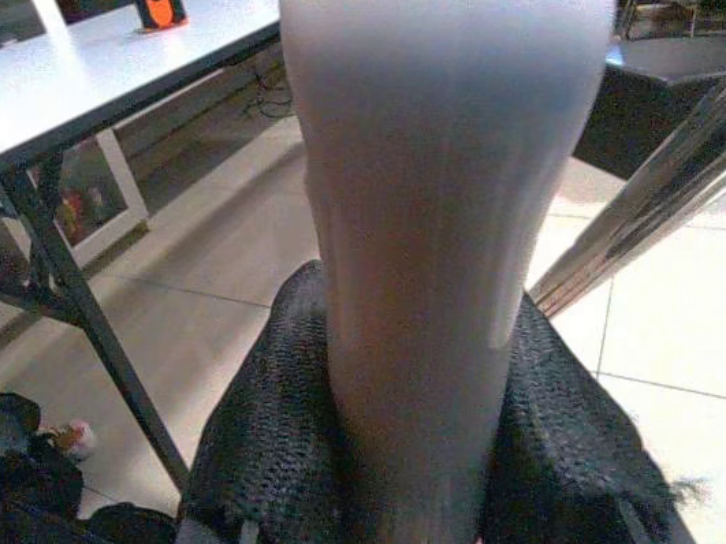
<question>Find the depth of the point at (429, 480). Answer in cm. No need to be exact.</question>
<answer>roughly 6 cm</answer>
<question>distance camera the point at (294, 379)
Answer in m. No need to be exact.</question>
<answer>roughly 0.06 m</answer>
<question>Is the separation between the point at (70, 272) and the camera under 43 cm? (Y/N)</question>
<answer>N</answer>
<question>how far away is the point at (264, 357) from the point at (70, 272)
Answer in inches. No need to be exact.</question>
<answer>roughly 24 in</answer>
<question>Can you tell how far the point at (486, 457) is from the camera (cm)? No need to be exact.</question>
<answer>roughly 6 cm</answer>
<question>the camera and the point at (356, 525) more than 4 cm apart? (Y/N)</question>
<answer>Y</answer>
